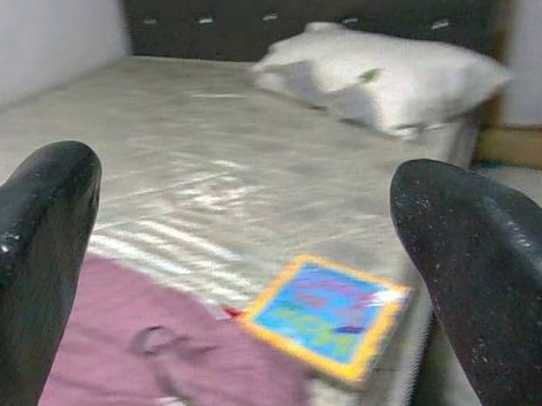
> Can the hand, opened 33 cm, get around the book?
yep
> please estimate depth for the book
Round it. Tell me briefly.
Looks like 59 cm.
